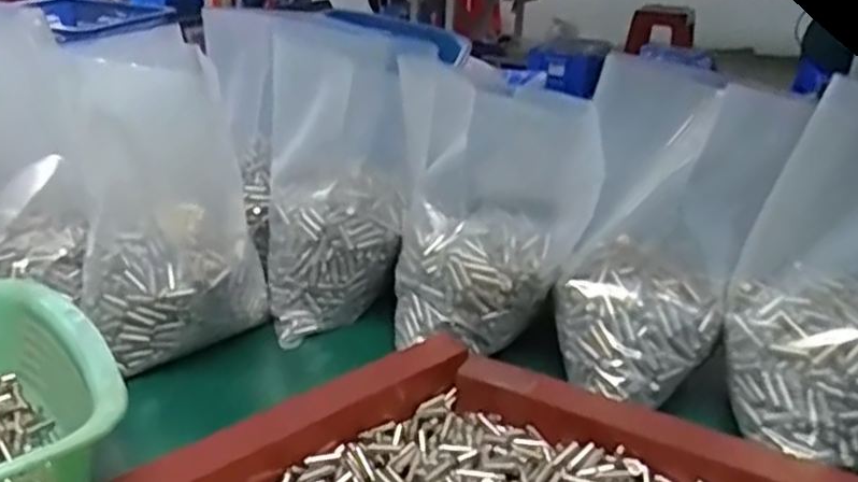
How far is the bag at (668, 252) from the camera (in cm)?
47.3
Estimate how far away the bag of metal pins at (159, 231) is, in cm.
55.5
